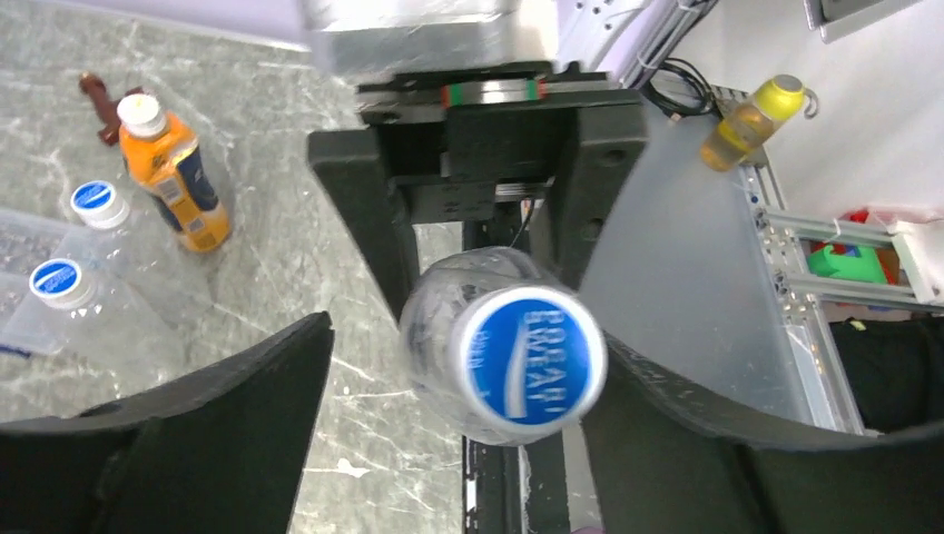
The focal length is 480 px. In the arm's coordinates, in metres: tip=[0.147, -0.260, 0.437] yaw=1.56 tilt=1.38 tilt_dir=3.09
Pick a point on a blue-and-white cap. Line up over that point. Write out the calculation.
Blue-and-white cap: pixel (525, 344)
Spot straight below the gripper: (385, 465)
Error right in the picture ≈ 0.007 m
Error up in the picture ≈ -0.023 m, ignoring height (the point only appears above the landing spot because of the viewpoint)
Picture right, in the arm's axes = (cos(yaw), sin(yaw)) = (cos(1.56), sin(1.56)) = (0.011, 1.000)
Picture up, in the arm's axes = (-sin(yaw), cos(yaw)) = (-1.000, 0.011)
Move = error right × picture right + error up × picture up = 0.007 × (0.011, 1.000) + (-0.023) × (-1.000, 0.011) = (0.023, 0.007) m
Target = tip + move = (0.147, -0.260) + (0.023, 0.007) = (0.170, -0.253) m
Length of the move = √(0.023² + 0.007²) = 0.024 m
Lined up before moving (within 0.02 m)? 0.024 ≥ 0.02, so no
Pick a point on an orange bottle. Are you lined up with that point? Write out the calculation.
Orange bottle: pixel (158, 141)
Spot straight below the gripper: (385, 465)
Error right in the picture ≈ -0.228 m
Error up in the picture ≈ 0.234 m
Picture right, in the arm's axes = (cos(yaw), sin(yaw)) = (cos(1.56), sin(1.56)) = (0.011, 1.000)
Picture up, in the arm's axes = (-sin(yaw), cos(yaw)) = (-1.000, 0.011)
Move = error right × picture right + error up × picture up = -0.228 × (0.011, 1.000) + 0.234 × (-1.000, 0.011) = (-0.237, -0.225) m
Target = tip + move = (0.147, -0.260) + (-0.237, -0.225) = (-0.090, -0.485) m
Length of the move = √((-0.237)² + (-0.225)²) = 0.327 m
Lined up (within 0.02 m)? 0.327 ≥ 0.02, so no
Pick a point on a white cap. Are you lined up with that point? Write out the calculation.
White cap: pixel (143, 116)
Spot straight below the gripper: (385, 465)
Error right in the picture ≈ -0.232 m
Error up in the picture ≈ 0.237 m
Picture right, in the arm's axes = (cos(yaw), sin(yaw)) = (cos(1.56), sin(1.56)) = (0.011, 1.000)
Picture up, in the arm's axes = (-sin(yaw), cos(yaw)) = (-1.000, 0.011)
Move = error right × picture right + error up × picture up = -0.232 × (0.011, 1.000) + 0.237 × (-1.000, 0.011) = (-0.240, -0.229) m
Target = tip + move = (0.147, -0.260) + (-0.240, -0.229) = (-0.093, -0.489) m
Length of the move = √((-0.240)² + (-0.229)²) = 0.332 m
Lined up (within 0.02 m)? 0.332 ≥ 0.02, so no
